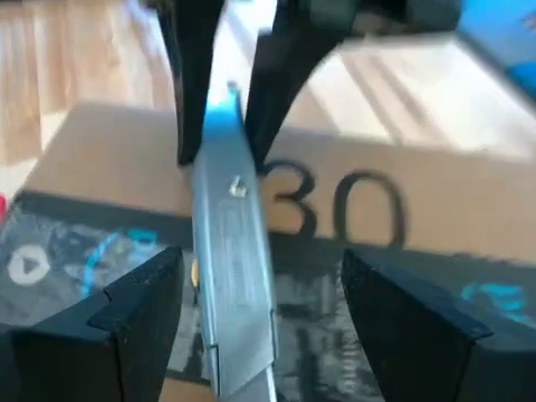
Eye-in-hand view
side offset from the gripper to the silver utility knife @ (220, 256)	0.011 meters to the left
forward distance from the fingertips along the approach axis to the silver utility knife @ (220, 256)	0.025 meters
